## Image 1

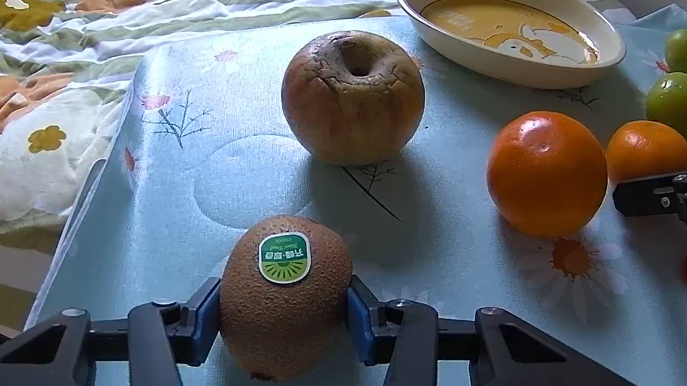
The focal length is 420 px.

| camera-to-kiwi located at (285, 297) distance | 5.0 inches |
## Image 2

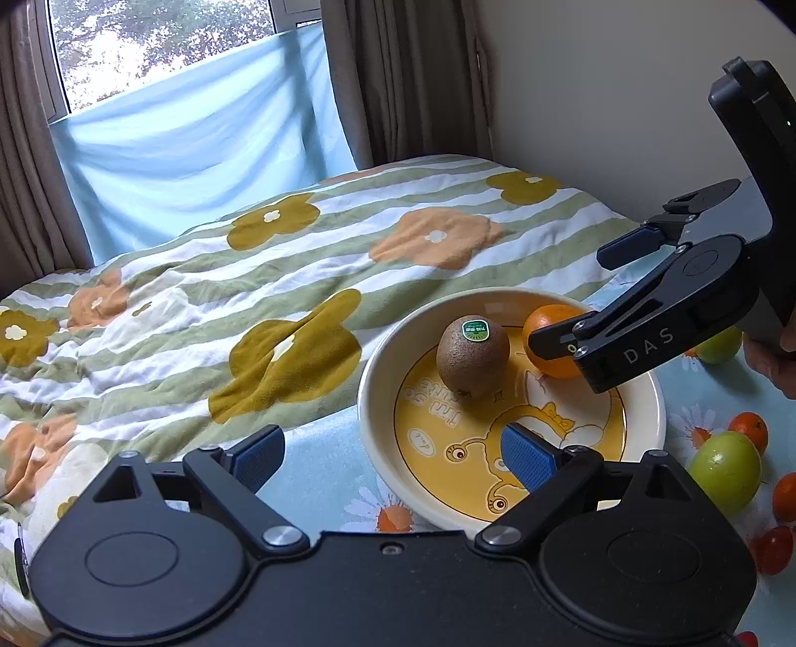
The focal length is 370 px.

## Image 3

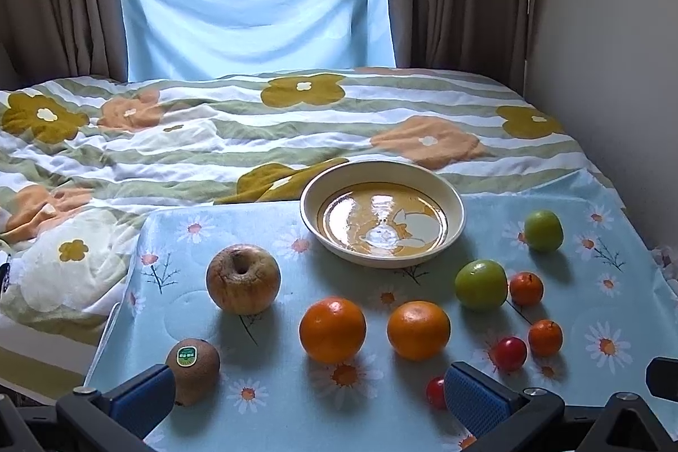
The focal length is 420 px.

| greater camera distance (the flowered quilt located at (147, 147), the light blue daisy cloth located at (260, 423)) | the flowered quilt |
